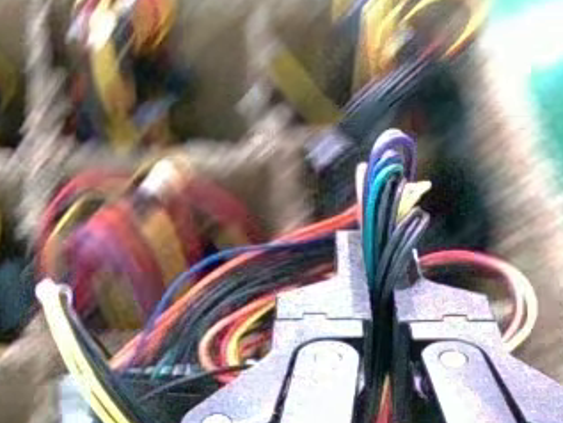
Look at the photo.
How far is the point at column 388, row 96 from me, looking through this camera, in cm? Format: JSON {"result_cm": 28.5}
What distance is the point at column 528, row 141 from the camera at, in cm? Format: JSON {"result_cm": 30.8}
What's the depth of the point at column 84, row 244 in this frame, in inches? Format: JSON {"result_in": 9.7}
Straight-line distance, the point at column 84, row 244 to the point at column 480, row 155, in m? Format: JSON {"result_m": 0.160}
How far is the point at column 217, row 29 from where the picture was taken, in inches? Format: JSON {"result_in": 13.2}
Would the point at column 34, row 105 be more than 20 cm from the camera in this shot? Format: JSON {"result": true}
